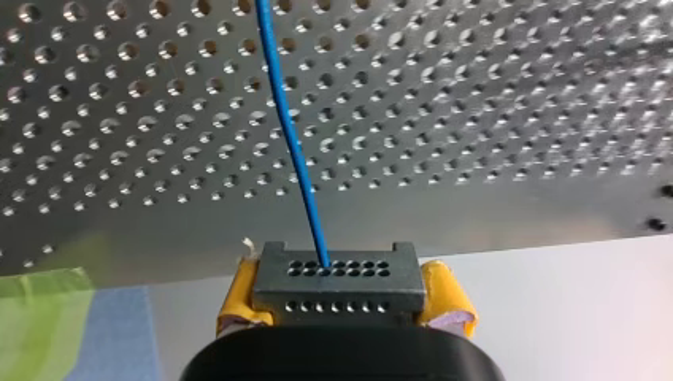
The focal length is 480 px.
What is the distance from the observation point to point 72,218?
0.293 metres

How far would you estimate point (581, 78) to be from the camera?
29.0cm

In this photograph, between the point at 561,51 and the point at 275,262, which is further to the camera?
the point at 561,51

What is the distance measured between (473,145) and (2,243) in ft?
0.986

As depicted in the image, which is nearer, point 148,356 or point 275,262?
point 275,262

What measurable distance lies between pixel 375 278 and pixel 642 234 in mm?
340

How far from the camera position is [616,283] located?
61.2 cm

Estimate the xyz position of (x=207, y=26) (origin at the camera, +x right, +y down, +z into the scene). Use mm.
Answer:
(-66, -90, 243)

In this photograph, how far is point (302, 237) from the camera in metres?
0.326

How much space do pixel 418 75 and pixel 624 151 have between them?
16.4 centimetres

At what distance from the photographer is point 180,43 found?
24.6 centimetres

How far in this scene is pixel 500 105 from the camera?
0.292 meters

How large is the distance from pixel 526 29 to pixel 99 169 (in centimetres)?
25.5

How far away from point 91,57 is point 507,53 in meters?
0.225

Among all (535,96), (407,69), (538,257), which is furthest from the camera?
(538,257)

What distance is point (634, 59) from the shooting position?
28.9 centimetres

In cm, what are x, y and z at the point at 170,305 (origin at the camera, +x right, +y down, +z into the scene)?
(-17.7, 10.7, 50.5)

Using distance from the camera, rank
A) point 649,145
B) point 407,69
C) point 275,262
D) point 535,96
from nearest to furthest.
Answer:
1. point 275,262
2. point 407,69
3. point 535,96
4. point 649,145

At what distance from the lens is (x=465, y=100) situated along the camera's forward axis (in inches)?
11.31

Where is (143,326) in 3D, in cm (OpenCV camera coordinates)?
(-19.8, 12.5, 48.9)

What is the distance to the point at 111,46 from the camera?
9.53 inches

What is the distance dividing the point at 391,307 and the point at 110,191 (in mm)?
228
